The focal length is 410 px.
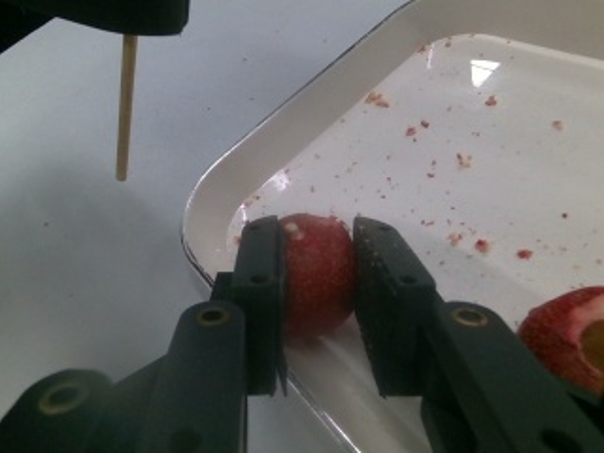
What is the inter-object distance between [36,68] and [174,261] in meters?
0.25

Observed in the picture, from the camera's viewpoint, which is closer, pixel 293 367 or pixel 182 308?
pixel 293 367

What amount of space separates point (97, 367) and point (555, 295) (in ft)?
0.45

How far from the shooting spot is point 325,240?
94mm

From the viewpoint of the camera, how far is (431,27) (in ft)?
0.55

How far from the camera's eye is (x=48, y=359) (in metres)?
0.14

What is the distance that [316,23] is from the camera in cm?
21.1

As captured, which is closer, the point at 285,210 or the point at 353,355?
the point at 353,355

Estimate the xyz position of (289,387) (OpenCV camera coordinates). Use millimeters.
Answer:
(-3, 44, 111)

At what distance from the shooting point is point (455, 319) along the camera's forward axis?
6.7cm

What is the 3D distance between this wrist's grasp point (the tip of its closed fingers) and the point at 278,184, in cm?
4.6

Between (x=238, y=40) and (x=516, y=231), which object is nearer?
(x=516, y=231)

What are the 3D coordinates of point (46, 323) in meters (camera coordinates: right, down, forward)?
(-0.096, 0.037, 0.149)

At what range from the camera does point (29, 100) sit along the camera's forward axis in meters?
0.26

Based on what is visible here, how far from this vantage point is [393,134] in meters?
0.15

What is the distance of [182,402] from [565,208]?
110 millimetres

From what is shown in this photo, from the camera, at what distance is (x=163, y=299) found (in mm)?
140

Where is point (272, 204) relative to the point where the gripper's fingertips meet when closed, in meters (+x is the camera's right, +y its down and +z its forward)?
(-0.013, -0.014, 0.034)

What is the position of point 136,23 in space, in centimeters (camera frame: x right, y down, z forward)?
(-3.0, -3.6, 7.2)

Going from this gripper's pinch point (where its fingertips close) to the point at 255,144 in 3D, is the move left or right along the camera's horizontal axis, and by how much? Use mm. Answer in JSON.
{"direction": "left", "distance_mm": 19}

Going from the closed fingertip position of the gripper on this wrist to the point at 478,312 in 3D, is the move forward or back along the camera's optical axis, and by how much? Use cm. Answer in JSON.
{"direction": "back", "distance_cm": 4.4}

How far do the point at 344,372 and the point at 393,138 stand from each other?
8.2 cm

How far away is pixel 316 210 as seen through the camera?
5.46 inches

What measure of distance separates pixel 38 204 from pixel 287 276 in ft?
0.54

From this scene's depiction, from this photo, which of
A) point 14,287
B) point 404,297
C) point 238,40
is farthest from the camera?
point 238,40

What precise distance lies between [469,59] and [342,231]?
103mm

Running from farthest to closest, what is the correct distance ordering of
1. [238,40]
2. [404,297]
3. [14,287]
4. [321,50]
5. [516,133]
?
1. [238,40]
2. [321,50]
3. [14,287]
4. [516,133]
5. [404,297]
